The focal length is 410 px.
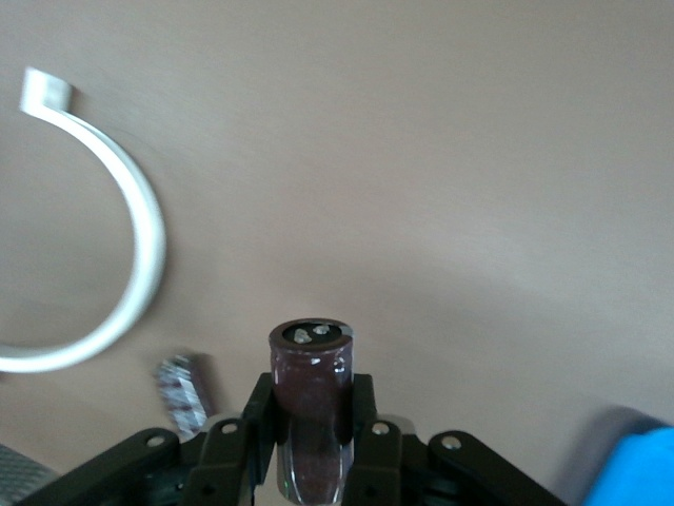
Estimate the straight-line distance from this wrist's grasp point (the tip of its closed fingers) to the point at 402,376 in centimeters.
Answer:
15.4

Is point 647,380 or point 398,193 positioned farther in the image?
point 647,380

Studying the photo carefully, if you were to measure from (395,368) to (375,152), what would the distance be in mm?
157

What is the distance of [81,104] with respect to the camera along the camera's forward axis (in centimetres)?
25.2

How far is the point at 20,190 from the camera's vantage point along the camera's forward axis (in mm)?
254

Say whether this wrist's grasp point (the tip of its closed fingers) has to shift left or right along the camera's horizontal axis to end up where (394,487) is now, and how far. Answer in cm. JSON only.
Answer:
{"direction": "right", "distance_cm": 2.2}

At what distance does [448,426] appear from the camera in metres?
0.315

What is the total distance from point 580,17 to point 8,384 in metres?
0.464

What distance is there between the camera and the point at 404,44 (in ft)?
0.890

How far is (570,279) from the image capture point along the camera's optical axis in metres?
0.311

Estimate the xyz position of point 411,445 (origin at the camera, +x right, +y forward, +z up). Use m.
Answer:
(0.020, 0.117, -0.054)

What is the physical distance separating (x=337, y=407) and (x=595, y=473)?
1.050 ft

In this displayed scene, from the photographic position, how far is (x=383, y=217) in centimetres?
28.6

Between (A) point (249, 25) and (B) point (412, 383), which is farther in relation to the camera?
(B) point (412, 383)

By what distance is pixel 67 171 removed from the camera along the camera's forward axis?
0.256 m

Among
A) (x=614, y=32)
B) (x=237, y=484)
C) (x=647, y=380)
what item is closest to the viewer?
(x=237, y=484)

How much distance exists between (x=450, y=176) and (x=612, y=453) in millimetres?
266

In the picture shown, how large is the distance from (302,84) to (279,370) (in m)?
0.199

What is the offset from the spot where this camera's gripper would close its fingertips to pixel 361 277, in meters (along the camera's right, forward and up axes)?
(0.025, 0.126, 0.048)

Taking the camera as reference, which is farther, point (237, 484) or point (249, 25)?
point (249, 25)

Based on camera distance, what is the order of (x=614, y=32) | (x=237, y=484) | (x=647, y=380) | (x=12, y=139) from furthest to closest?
(x=647, y=380) > (x=614, y=32) > (x=12, y=139) > (x=237, y=484)

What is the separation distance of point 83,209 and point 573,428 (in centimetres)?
40.0

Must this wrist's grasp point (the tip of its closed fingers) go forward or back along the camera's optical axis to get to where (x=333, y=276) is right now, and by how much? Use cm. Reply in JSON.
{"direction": "forward", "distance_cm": 12.3}

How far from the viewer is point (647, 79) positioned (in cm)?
29.7

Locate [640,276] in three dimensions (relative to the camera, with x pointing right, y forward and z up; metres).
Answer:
(0.237, 0.318, -0.015)

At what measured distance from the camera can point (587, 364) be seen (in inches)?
12.72

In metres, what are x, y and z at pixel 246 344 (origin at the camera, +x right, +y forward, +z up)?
(-0.065, 0.286, -0.061)
